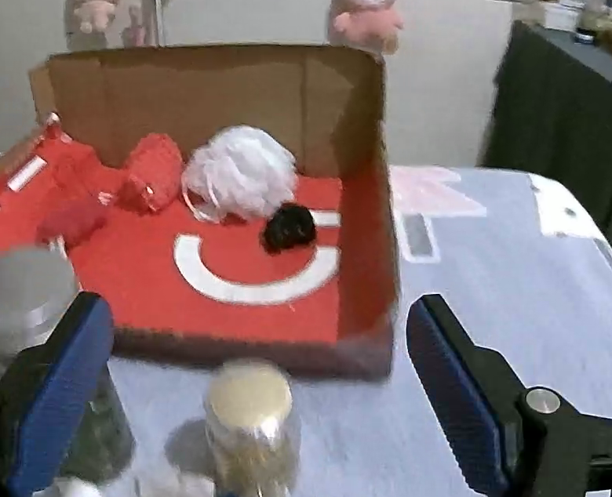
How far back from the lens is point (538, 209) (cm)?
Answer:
45.1cm
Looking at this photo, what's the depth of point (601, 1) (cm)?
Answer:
96.1cm
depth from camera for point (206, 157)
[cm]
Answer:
43.6cm
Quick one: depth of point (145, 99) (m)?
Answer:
0.463m
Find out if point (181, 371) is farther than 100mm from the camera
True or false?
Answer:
true
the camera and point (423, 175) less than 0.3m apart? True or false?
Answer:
false
